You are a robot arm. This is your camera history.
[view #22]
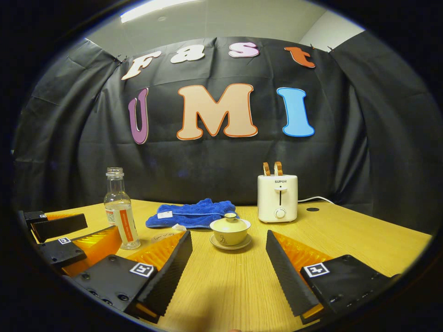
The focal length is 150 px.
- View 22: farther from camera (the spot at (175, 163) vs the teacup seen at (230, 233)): spot at (175, 163)
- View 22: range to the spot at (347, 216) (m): 0.350
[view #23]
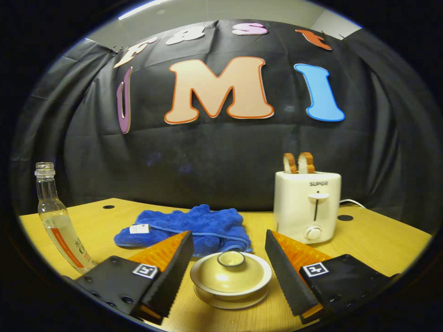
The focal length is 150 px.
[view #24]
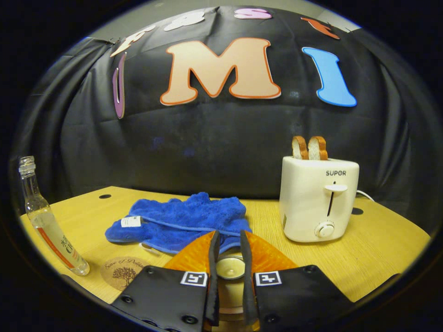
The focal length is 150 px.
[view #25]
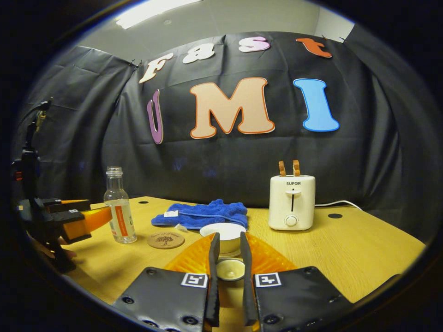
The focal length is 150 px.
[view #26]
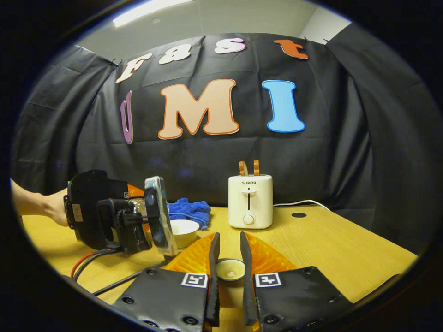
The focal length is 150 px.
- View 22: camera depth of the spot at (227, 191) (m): 0.689
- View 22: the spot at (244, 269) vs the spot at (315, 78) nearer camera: spot at (244, 269)
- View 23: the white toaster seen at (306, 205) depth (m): 0.228
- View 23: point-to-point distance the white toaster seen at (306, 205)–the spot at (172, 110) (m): 0.518
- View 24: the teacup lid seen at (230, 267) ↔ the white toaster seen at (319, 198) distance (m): 0.177
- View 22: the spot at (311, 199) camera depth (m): 0.618
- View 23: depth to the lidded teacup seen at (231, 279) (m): 0.105
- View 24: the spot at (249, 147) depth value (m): 0.425
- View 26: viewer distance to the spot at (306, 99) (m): 0.529
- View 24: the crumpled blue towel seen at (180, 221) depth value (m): 0.244
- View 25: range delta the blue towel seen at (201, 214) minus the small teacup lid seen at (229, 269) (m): 0.336
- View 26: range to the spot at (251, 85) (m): 0.583
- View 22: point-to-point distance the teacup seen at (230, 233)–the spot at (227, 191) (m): 0.424
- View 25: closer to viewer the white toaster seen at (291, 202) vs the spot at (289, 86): white toaster seen at (291, 202)
